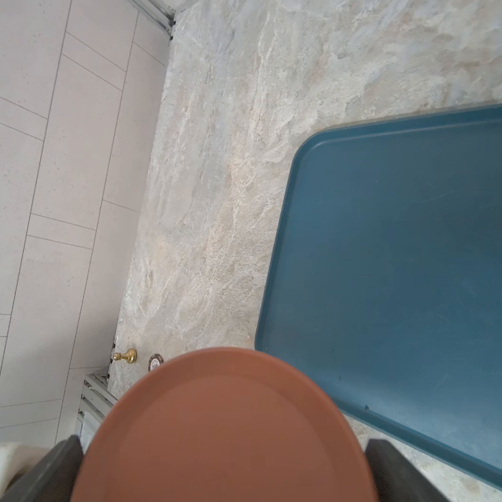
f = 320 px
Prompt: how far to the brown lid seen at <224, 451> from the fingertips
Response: 1.5 cm

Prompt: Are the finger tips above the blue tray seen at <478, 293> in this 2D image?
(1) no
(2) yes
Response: (1) no

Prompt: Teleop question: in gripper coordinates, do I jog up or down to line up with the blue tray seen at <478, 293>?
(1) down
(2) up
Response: (1) down

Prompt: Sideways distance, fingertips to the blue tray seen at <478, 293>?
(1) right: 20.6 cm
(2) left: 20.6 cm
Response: (1) right: 20.6 cm

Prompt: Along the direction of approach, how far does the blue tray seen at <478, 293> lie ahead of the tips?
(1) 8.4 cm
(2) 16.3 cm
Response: (2) 16.3 cm

